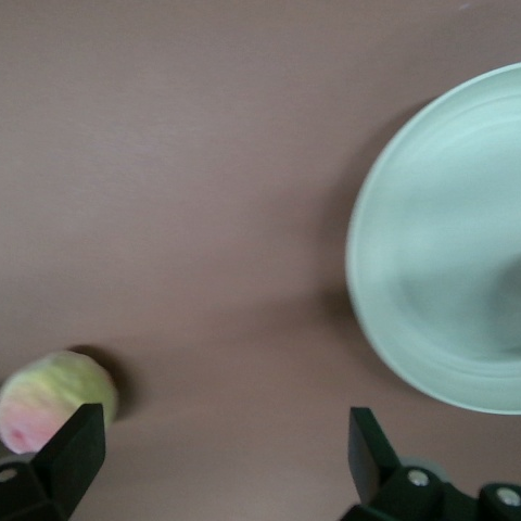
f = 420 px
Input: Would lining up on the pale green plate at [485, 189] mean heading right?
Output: Yep
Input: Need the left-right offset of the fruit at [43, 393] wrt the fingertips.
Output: Left by 0.132 m
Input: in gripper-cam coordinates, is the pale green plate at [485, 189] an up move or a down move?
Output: Up
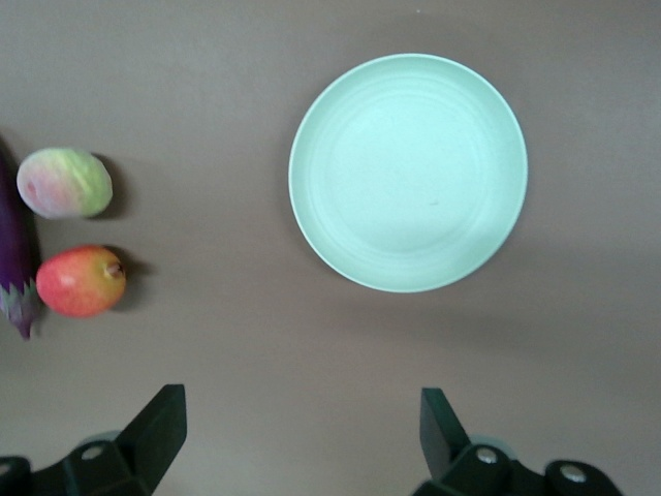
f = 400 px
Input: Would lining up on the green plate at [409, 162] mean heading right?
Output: Yep
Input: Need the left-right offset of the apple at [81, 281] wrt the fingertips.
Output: Left by 0.239 m
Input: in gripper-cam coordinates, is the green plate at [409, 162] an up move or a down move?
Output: Up
